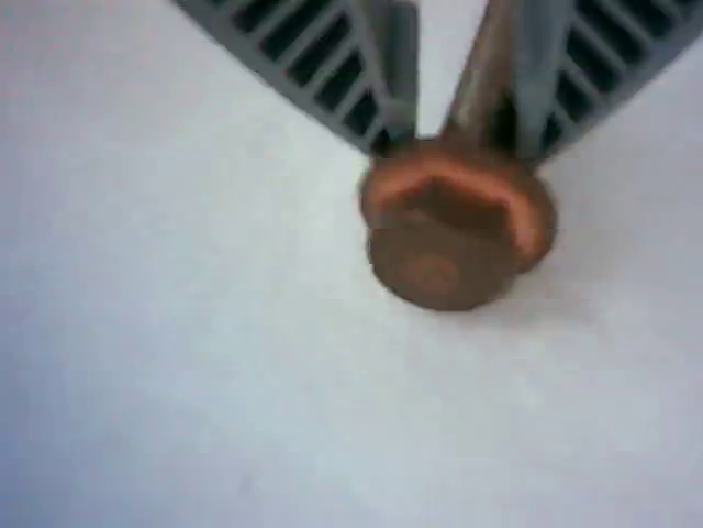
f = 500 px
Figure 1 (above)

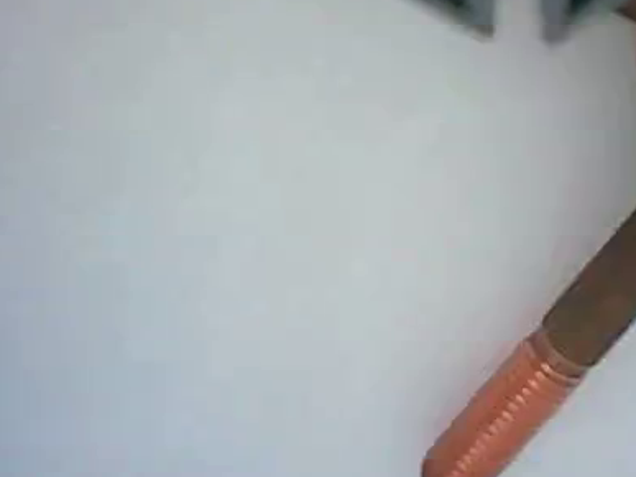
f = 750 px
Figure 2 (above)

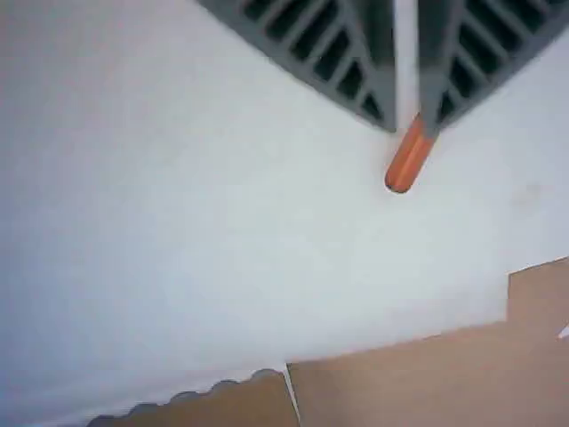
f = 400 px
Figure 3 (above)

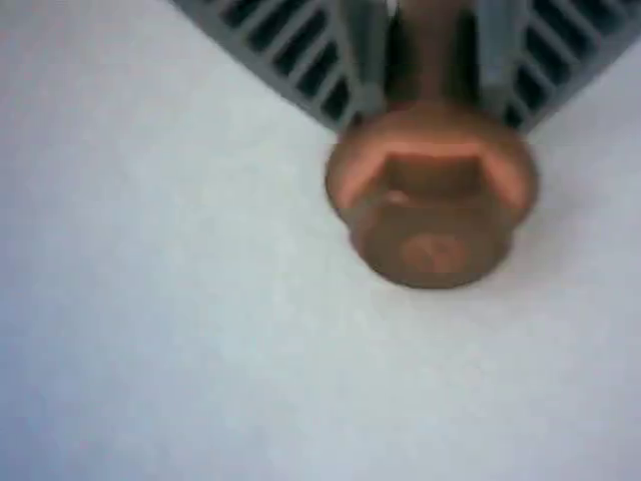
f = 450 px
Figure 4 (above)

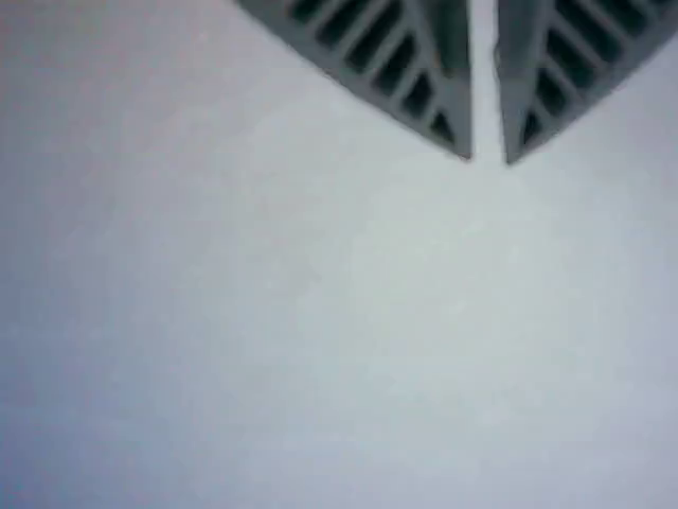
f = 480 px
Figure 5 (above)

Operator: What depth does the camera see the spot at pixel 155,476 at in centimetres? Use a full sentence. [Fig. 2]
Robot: The spot at pixel 155,476 lies at roughly 18.2cm from the camera.
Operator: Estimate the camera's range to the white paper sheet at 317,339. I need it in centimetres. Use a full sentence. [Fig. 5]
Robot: The scene depth at the white paper sheet at 317,339 is 17.5cm.
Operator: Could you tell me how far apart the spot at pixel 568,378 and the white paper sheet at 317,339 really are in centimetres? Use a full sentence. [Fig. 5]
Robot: The distance from the spot at pixel 568,378 to the white paper sheet at 317,339 is 9.2cm.
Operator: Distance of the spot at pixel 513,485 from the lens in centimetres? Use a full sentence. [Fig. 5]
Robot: In camera coordinates, the spot at pixel 513,485 has a depth of 15.8cm.
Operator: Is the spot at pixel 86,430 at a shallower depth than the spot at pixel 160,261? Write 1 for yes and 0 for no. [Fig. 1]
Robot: 0
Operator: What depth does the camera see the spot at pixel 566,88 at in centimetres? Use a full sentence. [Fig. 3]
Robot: The camera sees the spot at pixel 566,88 at a depth of 22.6cm.
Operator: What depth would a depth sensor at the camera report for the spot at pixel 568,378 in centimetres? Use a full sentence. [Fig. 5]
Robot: The scene depth at the spot at pixel 568,378 is 17.6cm.
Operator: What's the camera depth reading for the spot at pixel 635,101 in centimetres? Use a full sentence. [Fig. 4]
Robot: From where the picture was taken, the spot at pixel 635,101 is about 11.9cm away.
